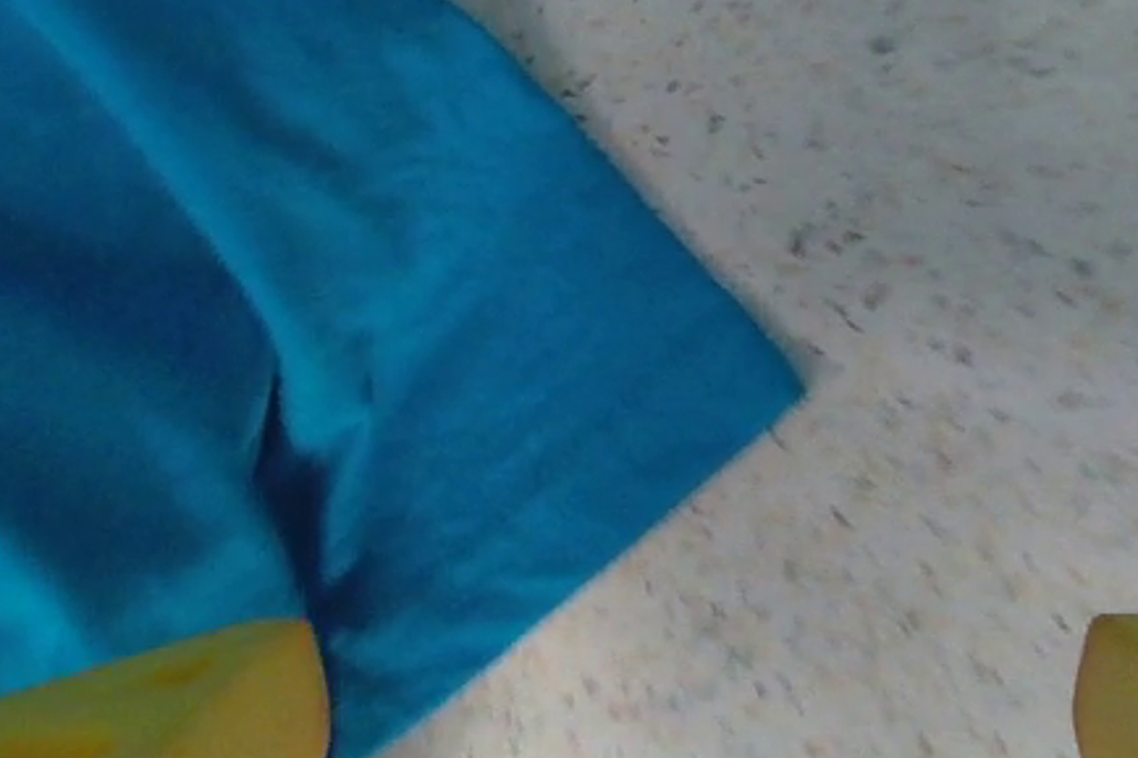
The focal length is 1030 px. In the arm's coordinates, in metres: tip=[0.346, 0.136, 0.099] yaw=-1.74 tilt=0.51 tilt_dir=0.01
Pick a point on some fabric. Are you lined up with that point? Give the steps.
Fabric: at (250, 302)
Going straight down, the gripper lands at: (746, 507)
Error right in the picture ≈ -0.074 m
Error up in the picture ≈ 0.036 m
Picture right, in the arm's axes = (cos(yaw), sin(yaw)) = (cos(-1.74), sin(-1.74)) = (-0.168, -0.986)
Picture up, in the arm's axes = (-sin(yaw), cos(yaw)) = (0.986, -0.168)
Move = error right × picture right + error up × picture up = -0.074 × (-0.168, -0.986) + 0.036 × (0.986, -0.168) = (0.048, 0.067) m
New position = tip + move = (0.346, 0.136) + (0.048, 0.067) = (0.394, 0.203) m
Distance to move = √(0.048² + 0.067²) = 0.082 m
Lined up (within 0.02 m)? 0.082 ≥ 0.02, so no
